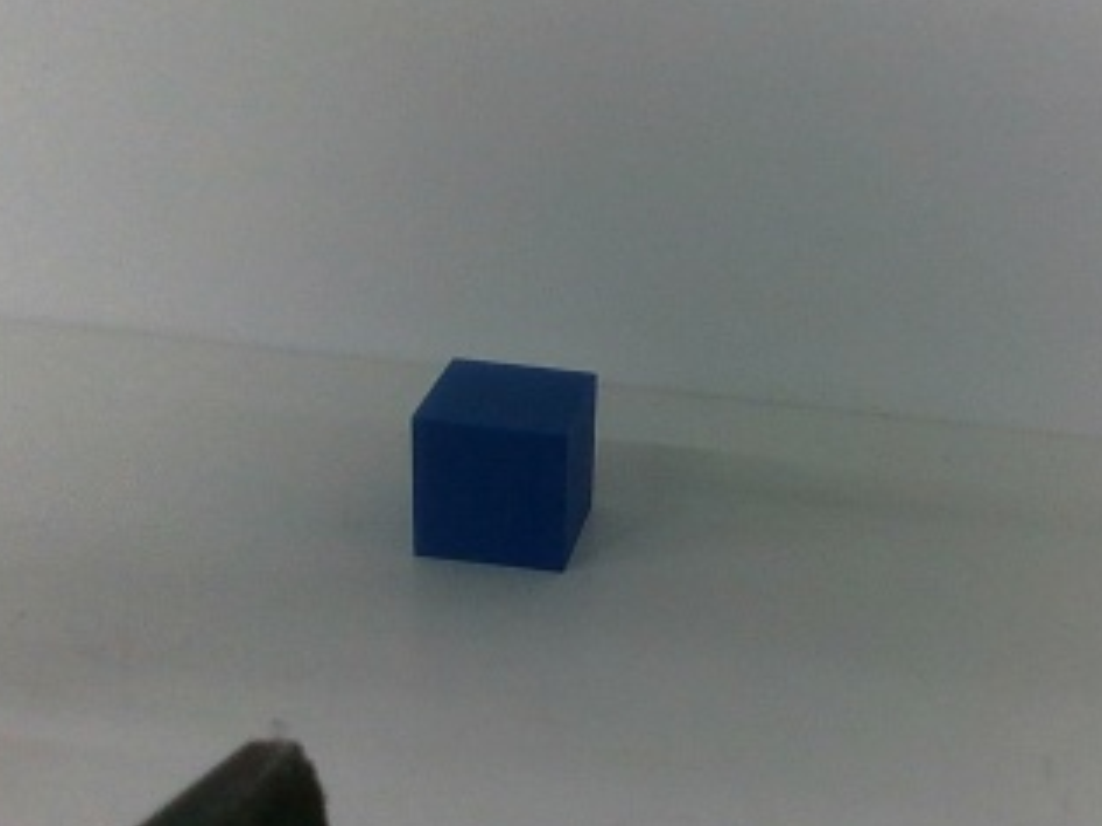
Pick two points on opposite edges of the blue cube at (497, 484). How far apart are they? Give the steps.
True size: about 6.7 cm
Opposite edges: (489, 561), (511, 367)
Apparent size = sqrt((511 - 489)^2 + (561 - 367)^2) = 195 px
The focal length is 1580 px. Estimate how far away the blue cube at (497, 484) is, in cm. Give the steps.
Depth = focal length * true size / apparent size = 1580 * 6.7 / 195 = 54.3 cm
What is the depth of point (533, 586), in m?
0.512
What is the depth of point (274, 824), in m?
0.106
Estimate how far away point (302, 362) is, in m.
0.666
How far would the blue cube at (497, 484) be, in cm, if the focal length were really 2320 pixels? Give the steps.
Depth = focal length * true size / apparent size = 2320 * 6.7 / 195 = 79.7 cm
